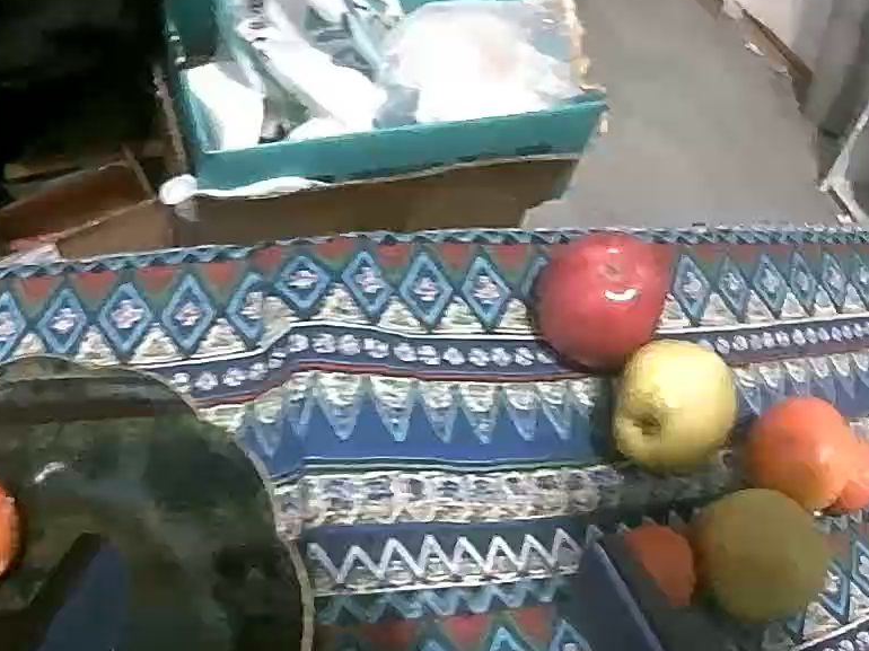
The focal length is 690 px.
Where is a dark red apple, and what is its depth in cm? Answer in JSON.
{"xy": [600, 290], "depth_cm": 33.6}
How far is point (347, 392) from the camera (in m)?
0.331
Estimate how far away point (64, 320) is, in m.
0.359
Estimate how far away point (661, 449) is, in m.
0.311
